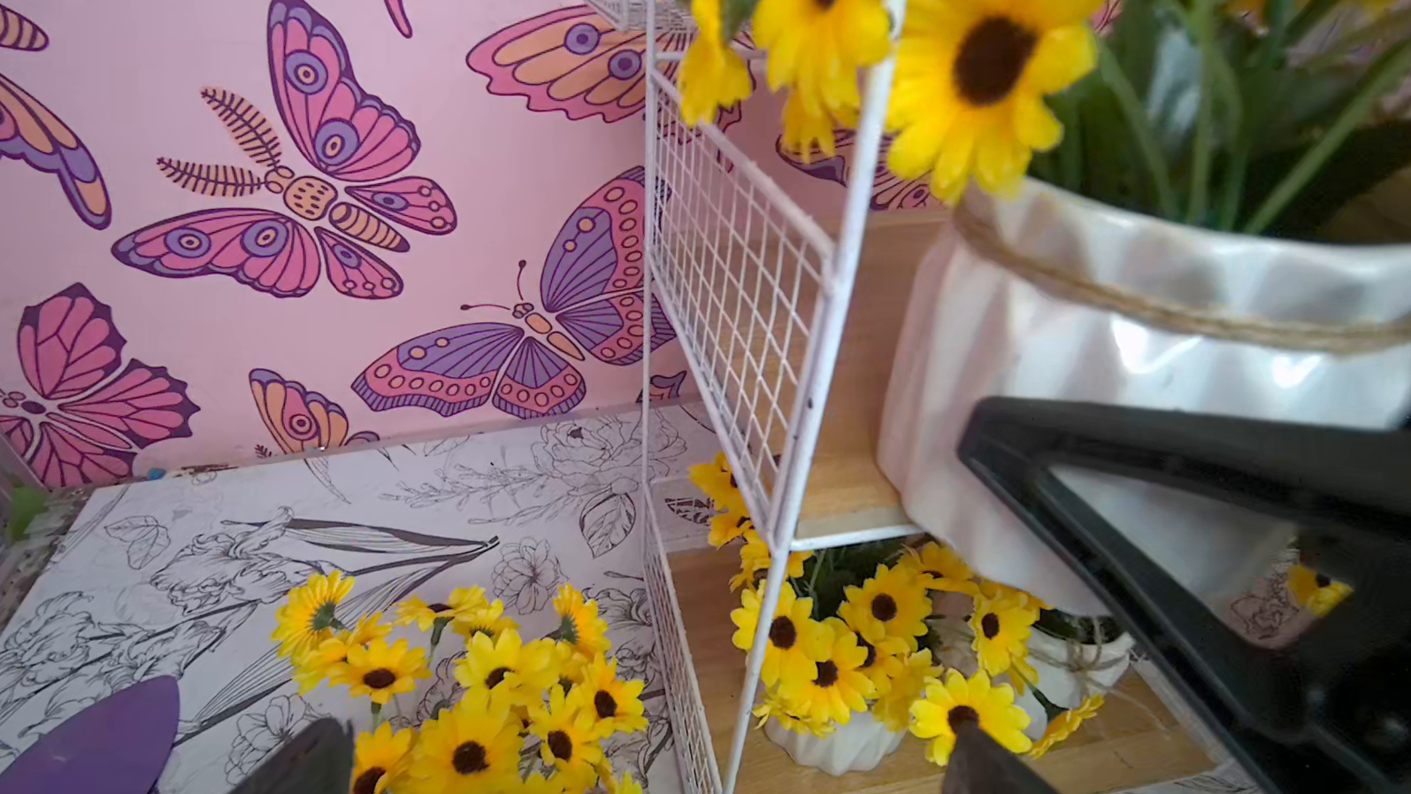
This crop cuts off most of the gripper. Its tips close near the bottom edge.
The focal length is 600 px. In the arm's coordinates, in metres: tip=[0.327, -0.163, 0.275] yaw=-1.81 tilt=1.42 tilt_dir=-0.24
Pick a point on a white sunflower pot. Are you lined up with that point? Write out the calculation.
White sunflower pot: pixel (1160, 375)
Where the gripper would land if lowered straight down: below the picture
Gap right in the picture ≈ 0.097 m
Gap up in the picture ≈ 0.049 m
Picture right, in the arm's axes = (cos(yaw), sin(yaw)) = (cos(-1.81), sin(-1.81)) = (-0.237, -0.972)
Picture up, in the arm's axes = (-sin(yaw), cos(yaw)) = (0.972, -0.237)
Move = gap right * picture right + gap up * picture up = 0.097 * (-0.237, -0.972) + 0.049 * (0.972, -0.237) = (0.025, -0.106) m
Target = tip + move = (0.327, -0.163) + (0.025, -0.106) = (0.352, -0.269) m
Distance to move = sqrt(0.025^2 + (-0.106)^2) = 0.109 m
Lined up (within 0.02 m)? 0.109 >= 0.02, so no
